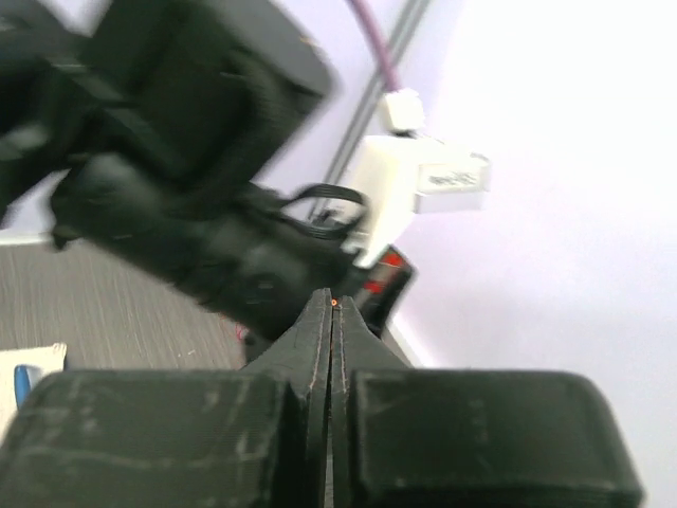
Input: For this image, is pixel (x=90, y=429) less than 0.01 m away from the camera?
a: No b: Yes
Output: a
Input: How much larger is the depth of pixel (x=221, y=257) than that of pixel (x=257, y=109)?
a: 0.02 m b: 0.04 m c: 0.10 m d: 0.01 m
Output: b
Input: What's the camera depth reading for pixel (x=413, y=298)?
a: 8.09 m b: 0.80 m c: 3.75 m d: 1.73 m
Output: b
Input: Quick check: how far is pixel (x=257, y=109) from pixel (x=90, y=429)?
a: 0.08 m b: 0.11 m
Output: b
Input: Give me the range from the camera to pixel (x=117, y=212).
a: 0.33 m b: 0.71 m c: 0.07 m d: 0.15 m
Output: d
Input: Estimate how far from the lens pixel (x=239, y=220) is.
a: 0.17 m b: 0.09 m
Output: a
